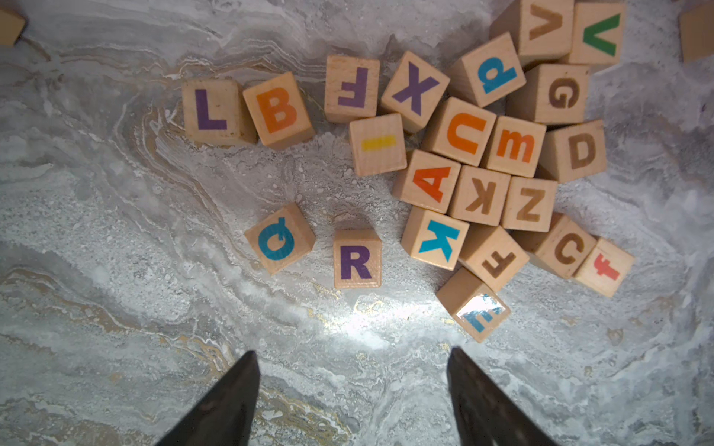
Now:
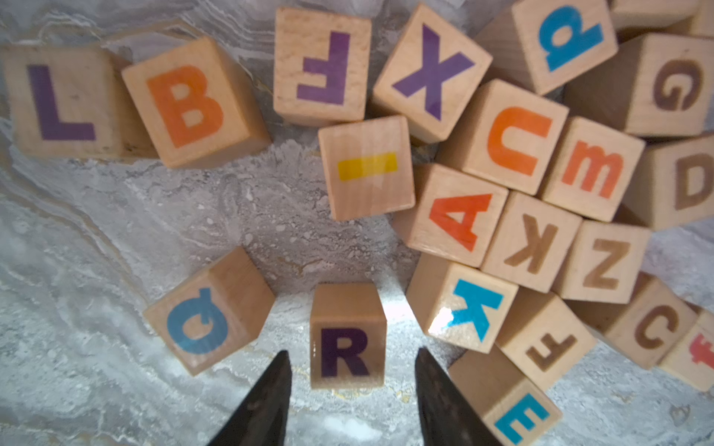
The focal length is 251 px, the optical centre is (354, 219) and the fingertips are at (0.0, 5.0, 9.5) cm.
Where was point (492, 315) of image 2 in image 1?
[454, 243]
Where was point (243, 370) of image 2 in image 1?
[292, 292]
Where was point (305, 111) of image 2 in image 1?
[342, 111]
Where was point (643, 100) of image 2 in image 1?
[543, 102]
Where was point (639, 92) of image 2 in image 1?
[540, 98]
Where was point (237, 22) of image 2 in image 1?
[296, 60]
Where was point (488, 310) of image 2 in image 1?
[450, 240]
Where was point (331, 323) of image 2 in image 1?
[347, 243]
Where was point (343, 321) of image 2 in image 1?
[354, 242]
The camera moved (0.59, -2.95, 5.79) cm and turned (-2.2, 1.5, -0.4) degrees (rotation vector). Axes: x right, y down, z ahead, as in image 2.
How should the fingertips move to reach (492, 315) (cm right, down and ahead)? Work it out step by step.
Same point in image 1: (454, 243)
Lens distortion: small
Corrected for the turn = (454, 243) rotated by (2.2, -1.5, 0.4) degrees = (446, 234)
Parallax in y = 234 - 315 = -81 px
Pixels from centre = 234 - 219 = 15 px
Depth = (focal length × move down - pixels from centre × move ahead) / parallax = (251 × (-2.95) - 15 × 5.79) / (-81) = (-740.45 - 86.85) / (-81) = -827.3 / (-81) = 10.2 cm
Right of the camera ≈ 5.7 cm
Down from the camera ≈ 3.7 cm
From the fingertips = (right, down, depth) - fingertips = (5.7, 3.7, 10.2) - (0.0, 5.0, 9.5) = (5.7, -1.3, 0.7) cm
Between the fingers? no
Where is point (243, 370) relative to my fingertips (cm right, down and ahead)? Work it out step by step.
Same point in image 1: (292, 292)
Lens distortion: small
Corrected for the turn = (292, 292) rotated by (2.2, -1.5, 0.4) degrees = (285, 282)
Parallax in y = 282 - 370 = -88 px
Pixels from centre = 282 - 219 = 63 px
Depth = (focal length × move down - pixels from centre × move ahead) / parallax = (251 × (-2.95) - 63 × 5.79) / (-88) = (-740.45 - 364.77) / (-88) = -1105.22 / (-88) = 12.6 cm
Right of the camera ≈ -5.6 cm
Down from the camera ≈ 7.2 cm
From the fingertips = (right, down, depth) - fingertips = (-5.6, 7.2, 12.6) - (0.0, 5.0, 9.5) = (-5.6, 2.2, 3.1) cm
Between the fingers? no
